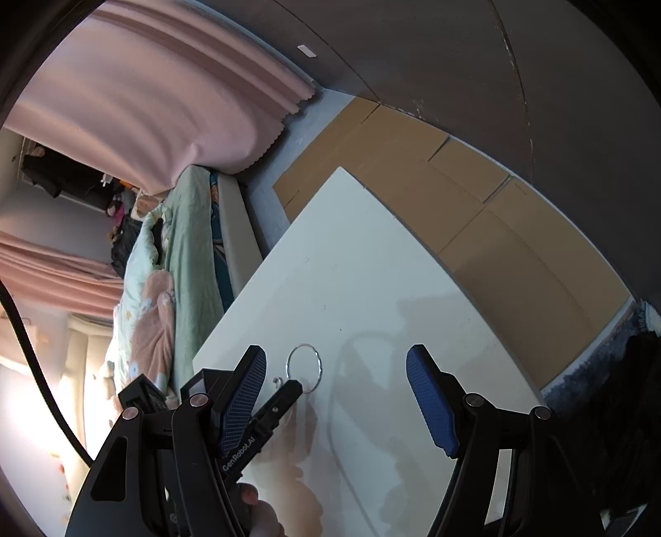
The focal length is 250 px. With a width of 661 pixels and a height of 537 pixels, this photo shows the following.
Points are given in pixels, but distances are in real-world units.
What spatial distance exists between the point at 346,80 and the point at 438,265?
3.860 ft

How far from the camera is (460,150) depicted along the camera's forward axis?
63.1 cm

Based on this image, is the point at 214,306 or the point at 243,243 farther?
the point at 243,243

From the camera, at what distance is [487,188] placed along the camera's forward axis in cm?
55.8

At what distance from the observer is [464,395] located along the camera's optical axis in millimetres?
77

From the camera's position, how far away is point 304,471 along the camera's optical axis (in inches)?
8.21

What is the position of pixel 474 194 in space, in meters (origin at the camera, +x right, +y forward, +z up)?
(0.377, 0.581, 0.241)

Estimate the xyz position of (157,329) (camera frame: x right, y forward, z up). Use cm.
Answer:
(-51.0, 59.5, -13.1)

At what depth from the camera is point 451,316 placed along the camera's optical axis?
161 millimetres

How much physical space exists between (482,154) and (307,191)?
2.412 ft

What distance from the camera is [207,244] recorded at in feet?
2.526

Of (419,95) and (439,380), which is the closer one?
(439,380)

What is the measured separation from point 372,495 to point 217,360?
30.4 centimetres

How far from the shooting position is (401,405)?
16.9cm

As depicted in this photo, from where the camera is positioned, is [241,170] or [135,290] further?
[241,170]

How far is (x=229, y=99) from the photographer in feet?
3.271

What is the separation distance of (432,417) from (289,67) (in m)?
1.647

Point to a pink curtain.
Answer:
(157, 95)
